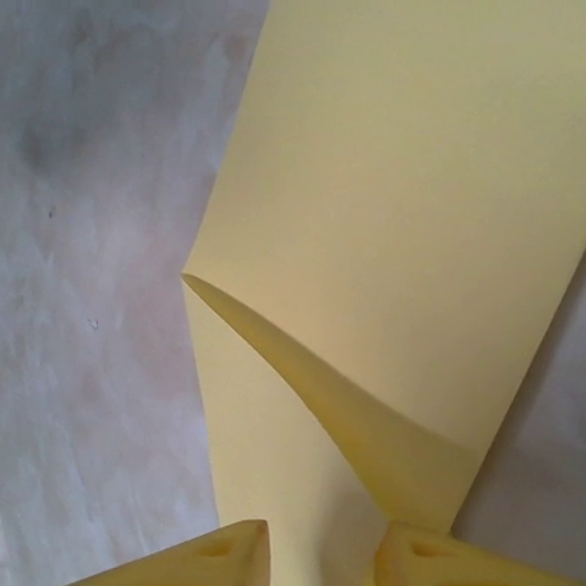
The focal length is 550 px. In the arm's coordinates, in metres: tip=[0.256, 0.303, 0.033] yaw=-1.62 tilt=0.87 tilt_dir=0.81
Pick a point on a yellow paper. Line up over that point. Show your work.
Yellow paper: at (424, 164)
Where the gripper would land: (393, 525)
Error right in the image ≈ 0.008 m
Error up in the image ≈ 0.072 m
Image right, in the arm's axes = (cos(yaw), sin(yaw)) = (cos(-1.62), sin(-1.62)) = (-0.049, -0.999)
Image up, in the arm's axes = (-sin(yaw), cos(yaw)) = (0.999, -0.049)
Move = error right × image right + error up × image up = 0.008 × (-0.049, -0.999) + 0.072 × (0.999, -0.049) = (0.072, -0.012) m
Goal = tip + move = (0.256, 0.303) + (0.072, -0.012) = (0.328, 0.291) m
Length of the move = √(0.072² + (-0.012)²) = 0.073 m
Already lined up (within 0.02 m)? 0.073 ≥ 0.02, so no
